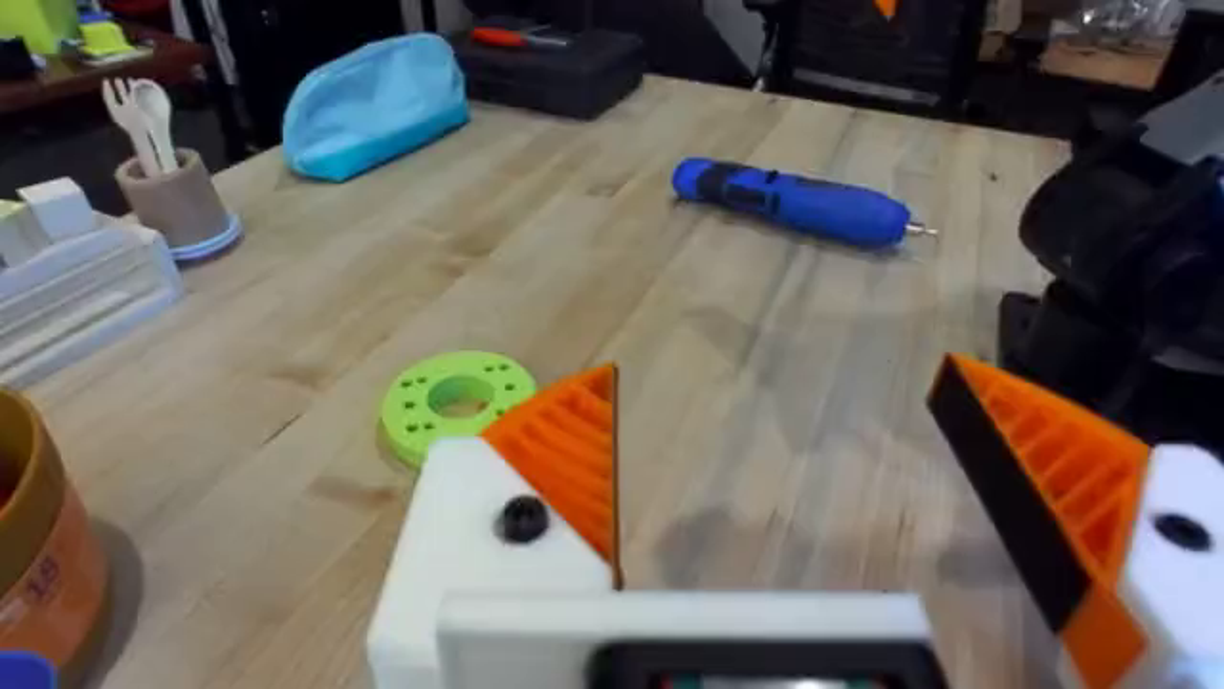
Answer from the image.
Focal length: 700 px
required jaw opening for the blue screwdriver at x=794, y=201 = 45 millimeters.
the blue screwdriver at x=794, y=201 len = 228 millimeters.
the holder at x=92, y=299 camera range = 461 millimeters.
